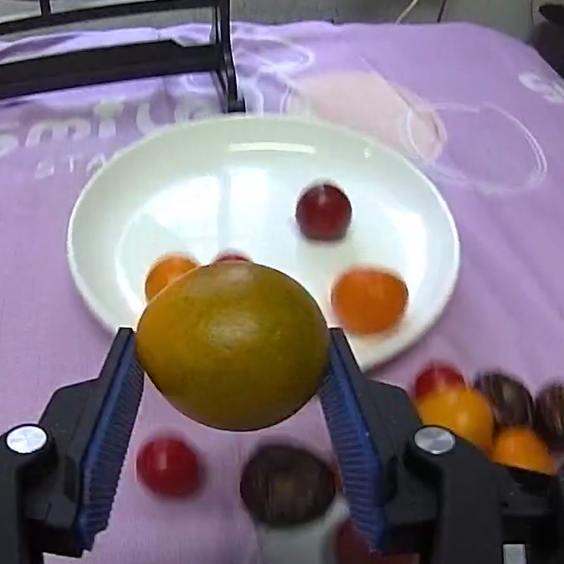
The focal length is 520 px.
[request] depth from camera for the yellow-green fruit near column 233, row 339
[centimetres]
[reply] I'd say 9.6 cm.
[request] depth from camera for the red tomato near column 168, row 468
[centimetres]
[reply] I'd say 21.5 cm.
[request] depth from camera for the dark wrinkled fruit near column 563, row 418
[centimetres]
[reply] I'd say 22.3 cm.
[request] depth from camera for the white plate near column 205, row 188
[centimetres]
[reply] I'd say 39.5 cm.
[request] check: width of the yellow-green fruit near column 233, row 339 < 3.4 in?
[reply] Yep
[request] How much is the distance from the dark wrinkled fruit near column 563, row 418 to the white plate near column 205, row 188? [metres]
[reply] About 0.297 m apart.
